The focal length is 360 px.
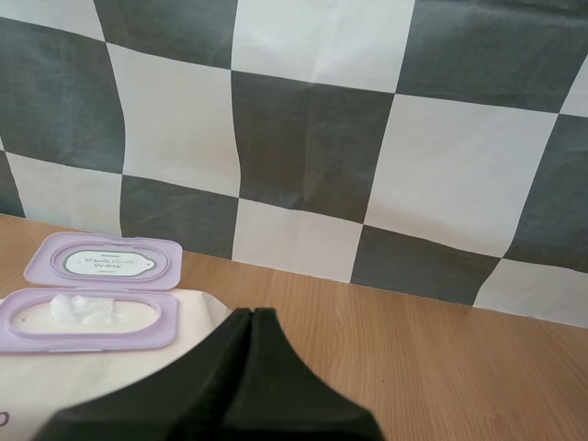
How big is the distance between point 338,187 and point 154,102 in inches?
8.93

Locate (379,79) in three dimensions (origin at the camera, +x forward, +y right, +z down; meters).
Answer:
(0.325, 0.077, -0.133)

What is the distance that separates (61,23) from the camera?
0.390 metres

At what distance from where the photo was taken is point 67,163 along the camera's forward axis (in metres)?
0.451

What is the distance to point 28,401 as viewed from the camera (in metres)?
0.185

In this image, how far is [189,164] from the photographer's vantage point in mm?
432

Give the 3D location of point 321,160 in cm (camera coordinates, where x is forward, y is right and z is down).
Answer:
(37.9, 2.7, -6.8)

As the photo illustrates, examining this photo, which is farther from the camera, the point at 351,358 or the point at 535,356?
the point at 535,356

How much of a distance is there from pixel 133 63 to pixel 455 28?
32.0cm

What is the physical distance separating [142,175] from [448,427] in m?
0.424

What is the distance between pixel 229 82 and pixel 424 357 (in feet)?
1.099

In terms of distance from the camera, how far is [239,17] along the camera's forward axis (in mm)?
324

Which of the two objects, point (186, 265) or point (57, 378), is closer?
point (57, 378)

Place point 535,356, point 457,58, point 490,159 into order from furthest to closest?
point 535,356, point 490,159, point 457,58

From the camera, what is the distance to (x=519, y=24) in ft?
0.983

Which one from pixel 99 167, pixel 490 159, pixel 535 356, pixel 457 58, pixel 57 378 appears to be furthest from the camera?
pixel 99 167

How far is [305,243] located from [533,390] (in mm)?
275

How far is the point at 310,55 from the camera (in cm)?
32.5

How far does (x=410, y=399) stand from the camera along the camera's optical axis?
304 mm

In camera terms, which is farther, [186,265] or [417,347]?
[186,265]

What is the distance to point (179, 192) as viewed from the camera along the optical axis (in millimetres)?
452

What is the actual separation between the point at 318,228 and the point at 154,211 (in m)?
0.215

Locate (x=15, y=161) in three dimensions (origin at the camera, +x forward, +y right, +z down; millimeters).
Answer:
(460, -367, -82)
